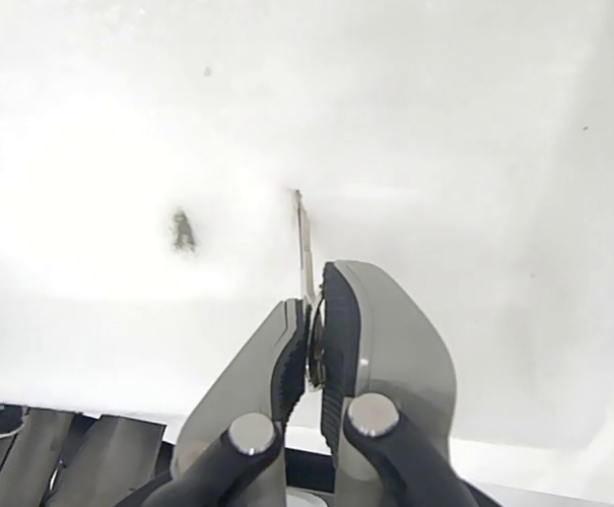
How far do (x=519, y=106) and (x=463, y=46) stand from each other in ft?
0.125

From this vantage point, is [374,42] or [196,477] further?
[374,42]

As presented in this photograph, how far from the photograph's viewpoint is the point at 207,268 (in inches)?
13.96

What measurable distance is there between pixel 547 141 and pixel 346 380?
0.603ft

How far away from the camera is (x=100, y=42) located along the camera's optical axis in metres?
0.254

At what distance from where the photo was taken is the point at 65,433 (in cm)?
94.2

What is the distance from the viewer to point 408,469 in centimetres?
7.5

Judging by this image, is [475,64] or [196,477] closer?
[196,477]

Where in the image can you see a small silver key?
(304, 240)

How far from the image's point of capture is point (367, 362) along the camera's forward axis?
3.98 inches

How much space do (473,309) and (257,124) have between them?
0.180 m

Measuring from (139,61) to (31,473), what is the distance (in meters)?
0.878

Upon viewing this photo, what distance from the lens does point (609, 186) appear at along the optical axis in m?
0.236

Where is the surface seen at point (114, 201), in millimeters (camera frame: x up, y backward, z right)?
(33, -332, -130)

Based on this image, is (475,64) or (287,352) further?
(475,64)

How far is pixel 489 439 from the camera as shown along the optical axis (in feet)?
1.394

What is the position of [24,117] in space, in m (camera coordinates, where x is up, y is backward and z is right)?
(0.080, -0.299, -0.169)

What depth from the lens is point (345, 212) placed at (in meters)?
0.290
